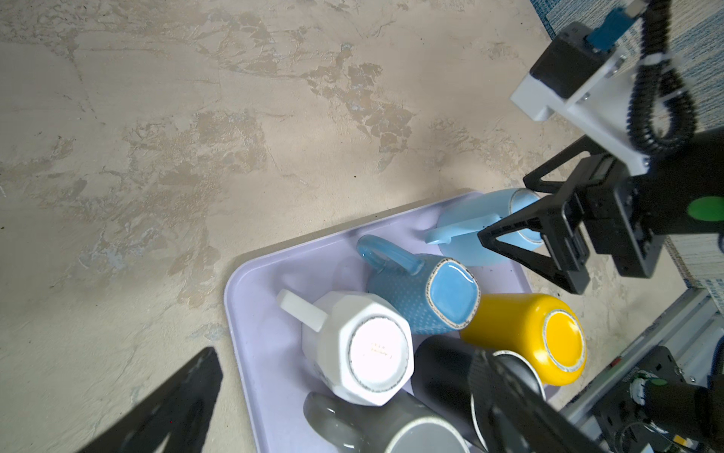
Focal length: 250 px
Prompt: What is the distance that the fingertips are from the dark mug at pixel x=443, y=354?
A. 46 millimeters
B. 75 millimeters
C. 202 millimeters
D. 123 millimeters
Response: C.

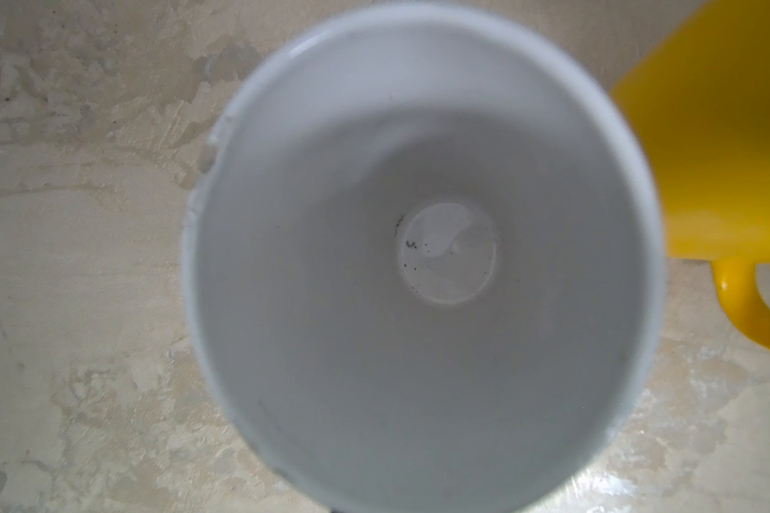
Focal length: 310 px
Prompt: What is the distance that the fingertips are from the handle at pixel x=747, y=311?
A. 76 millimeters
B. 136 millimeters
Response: B.

